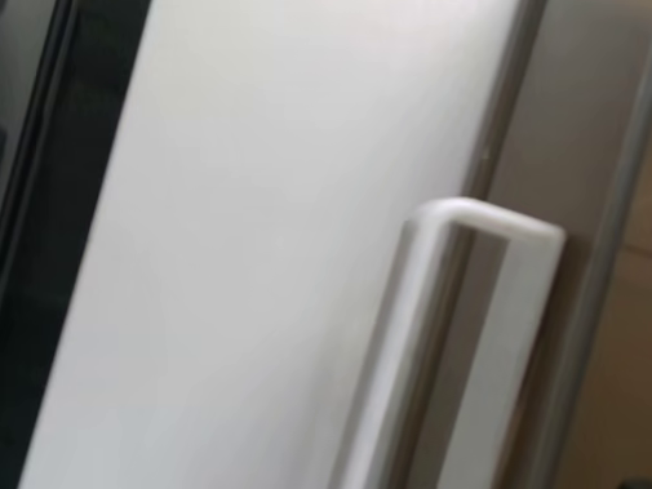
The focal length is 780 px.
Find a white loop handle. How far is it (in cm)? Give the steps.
Pixel: (535, 241)
Opposite edges: (357, 392), (504, 435)
Size in pixels = sqrt((504 - 357)^2 + (435 - 392)^2) = 153 px
True size ≈ 3.4 cm
Depth = focal length * true size / size in pixels = 780 * 3.4 / 153 = 17.3 cm
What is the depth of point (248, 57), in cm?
23.7
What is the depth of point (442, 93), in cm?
24.6
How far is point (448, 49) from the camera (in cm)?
24.6
